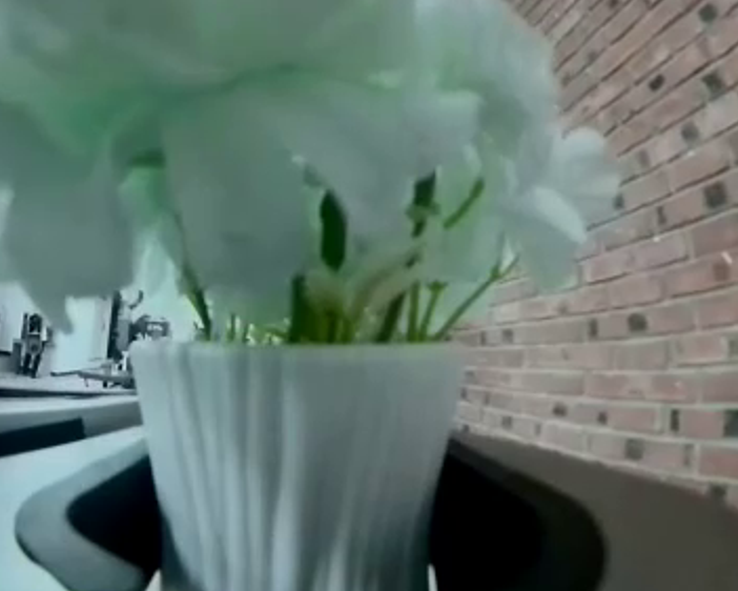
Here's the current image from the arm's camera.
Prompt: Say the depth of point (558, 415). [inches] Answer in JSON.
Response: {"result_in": 27.2}

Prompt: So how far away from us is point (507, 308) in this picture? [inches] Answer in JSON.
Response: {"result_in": 34.7}

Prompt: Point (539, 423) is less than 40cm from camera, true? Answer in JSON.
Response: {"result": false}

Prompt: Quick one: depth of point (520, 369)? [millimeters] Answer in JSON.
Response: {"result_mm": 823}

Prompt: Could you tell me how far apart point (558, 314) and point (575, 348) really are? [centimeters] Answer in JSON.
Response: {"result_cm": 8.8}

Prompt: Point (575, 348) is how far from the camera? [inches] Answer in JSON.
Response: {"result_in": 26.5}

